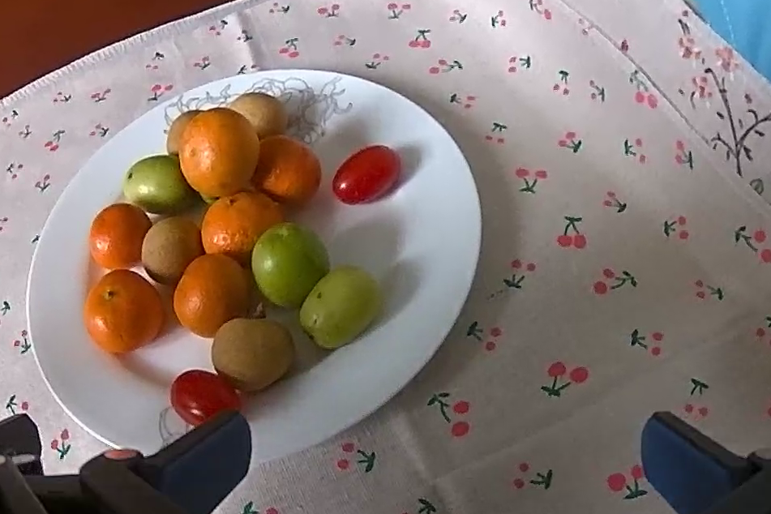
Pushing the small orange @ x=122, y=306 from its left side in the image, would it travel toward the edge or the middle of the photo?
the middle

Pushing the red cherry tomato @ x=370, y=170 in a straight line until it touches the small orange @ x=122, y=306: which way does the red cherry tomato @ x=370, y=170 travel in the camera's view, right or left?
left

